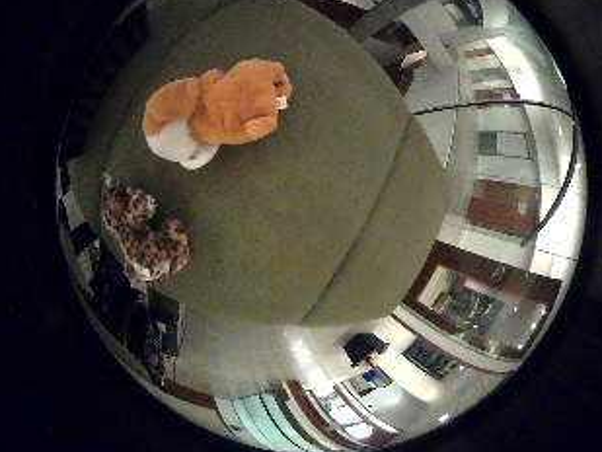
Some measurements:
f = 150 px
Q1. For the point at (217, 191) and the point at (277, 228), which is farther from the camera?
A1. the point at (277, 228)

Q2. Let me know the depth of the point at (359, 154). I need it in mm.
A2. about 255 mm

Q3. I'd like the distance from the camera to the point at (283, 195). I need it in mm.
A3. about 236 mm

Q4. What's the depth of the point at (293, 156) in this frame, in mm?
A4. about 217 mm

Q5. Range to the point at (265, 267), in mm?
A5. about 275 mm

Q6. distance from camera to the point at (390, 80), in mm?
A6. about 208 mm

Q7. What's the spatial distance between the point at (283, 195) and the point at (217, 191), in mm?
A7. about 103 mm

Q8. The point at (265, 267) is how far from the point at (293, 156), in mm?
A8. about 203 mm

